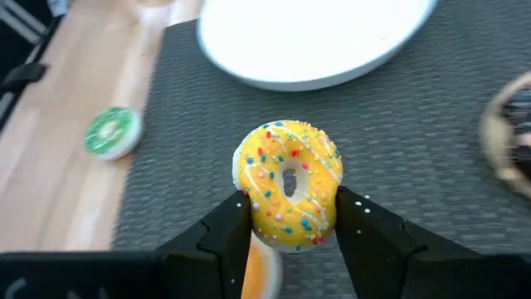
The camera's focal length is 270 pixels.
* **the yellow donut physical width:** 3.6 cm
